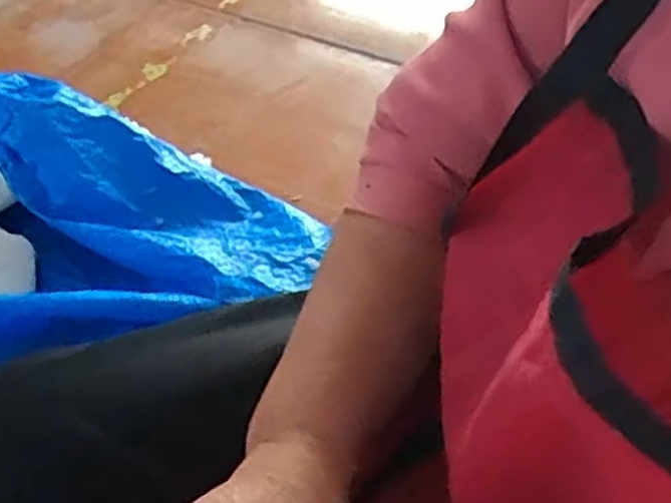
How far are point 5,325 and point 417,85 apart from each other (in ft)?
2.167

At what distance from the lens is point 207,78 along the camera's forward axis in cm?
133.7

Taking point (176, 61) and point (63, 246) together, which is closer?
point (63, 246)

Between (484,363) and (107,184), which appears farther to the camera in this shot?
(107,184)

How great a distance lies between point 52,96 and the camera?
103.1 cm

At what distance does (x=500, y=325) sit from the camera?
0.917ft

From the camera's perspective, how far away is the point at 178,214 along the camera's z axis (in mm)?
1070

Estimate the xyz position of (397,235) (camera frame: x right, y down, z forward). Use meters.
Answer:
(0.030, -0.007, 0.370)

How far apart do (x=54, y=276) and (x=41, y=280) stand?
18 millimetres

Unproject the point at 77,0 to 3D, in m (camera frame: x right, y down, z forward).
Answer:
(-0.494, -0.482, 1.461)

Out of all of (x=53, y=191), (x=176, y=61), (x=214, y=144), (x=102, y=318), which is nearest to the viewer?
(x=102, y=318)

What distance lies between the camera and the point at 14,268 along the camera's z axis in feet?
3.277

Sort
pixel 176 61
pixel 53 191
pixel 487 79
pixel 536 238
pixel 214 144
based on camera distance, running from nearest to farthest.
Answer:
pixel 536 238 < pixel 487 79 < pixel 53 191 < pixel 214 144 < pixel 176 61

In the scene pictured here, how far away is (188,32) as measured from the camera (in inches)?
56.37

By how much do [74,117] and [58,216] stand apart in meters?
0.139

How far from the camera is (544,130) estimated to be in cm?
26.5

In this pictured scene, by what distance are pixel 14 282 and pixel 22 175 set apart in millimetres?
144

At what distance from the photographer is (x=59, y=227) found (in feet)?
3.339

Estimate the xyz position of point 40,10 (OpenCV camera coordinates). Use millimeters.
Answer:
(-555, -454, 1432)

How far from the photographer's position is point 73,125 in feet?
3.373

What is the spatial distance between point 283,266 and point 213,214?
0.566ft

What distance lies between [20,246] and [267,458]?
31.13 inches

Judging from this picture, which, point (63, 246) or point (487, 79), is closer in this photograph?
point (487, 79)
